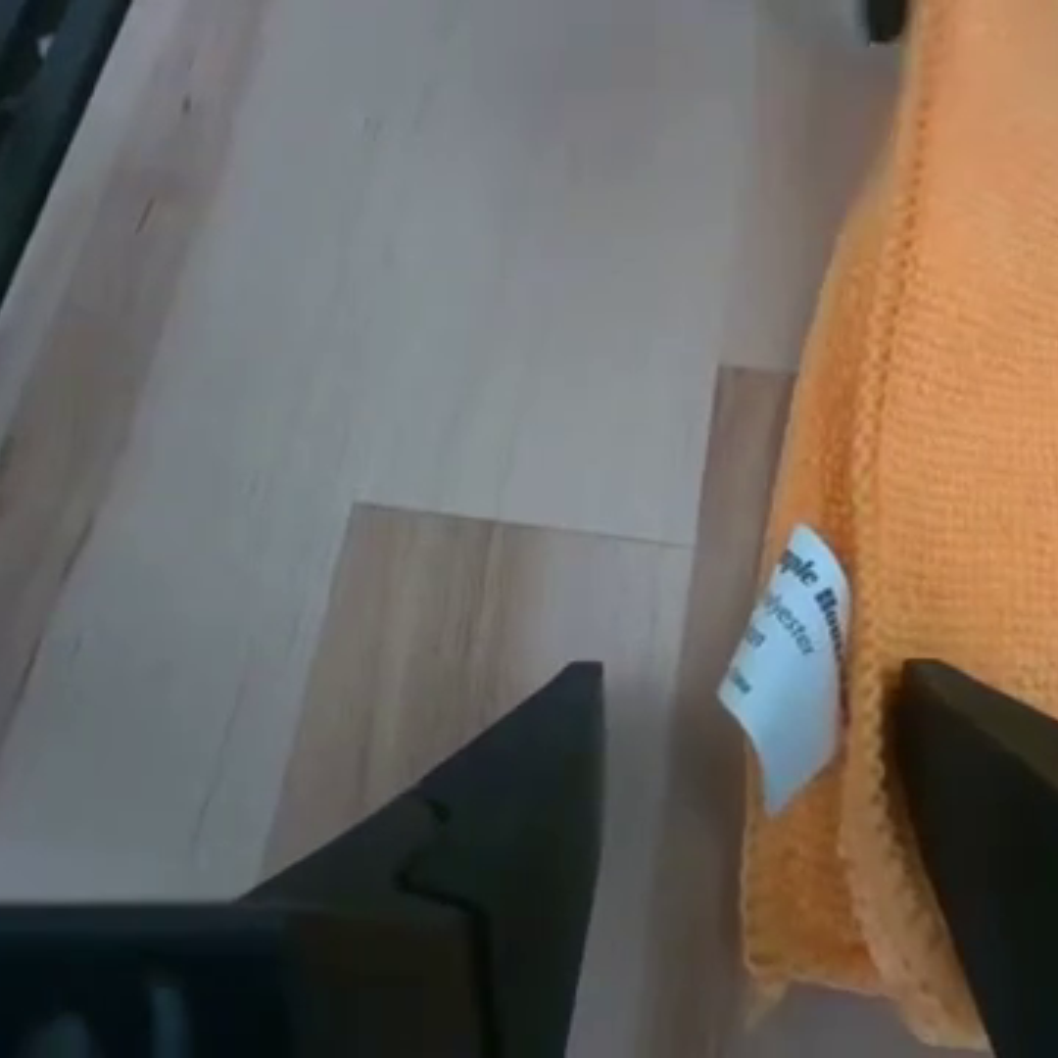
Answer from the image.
> How wide is the white tag, so I know how far to open the claw, in m? Format: JSON
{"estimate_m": 0.011}
> Work out how far the white tag is from the camera's viewpoint. Report lengths in m. Format: JSON
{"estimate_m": 0.096}
> How long is the white tag please, in m? Format: JSON
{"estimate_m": 0.029}
